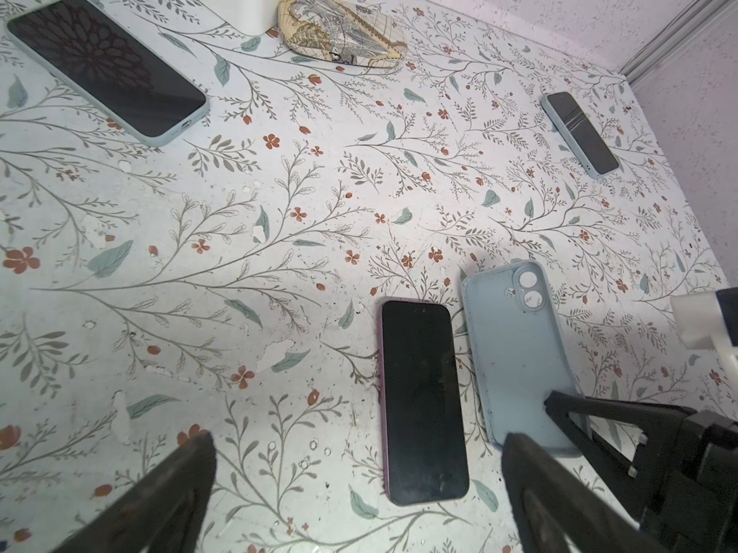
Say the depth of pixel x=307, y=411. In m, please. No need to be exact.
0.23 metres, roughly.
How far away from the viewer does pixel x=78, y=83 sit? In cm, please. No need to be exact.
25 centimetres or so.
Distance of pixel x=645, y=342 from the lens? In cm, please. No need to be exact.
40 centimetres.
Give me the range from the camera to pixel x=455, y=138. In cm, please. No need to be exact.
It's roughly 40 centimetres from the lens.
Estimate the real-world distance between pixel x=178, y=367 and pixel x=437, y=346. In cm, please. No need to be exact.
approx 20 centimetres
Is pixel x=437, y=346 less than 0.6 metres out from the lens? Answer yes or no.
Yes
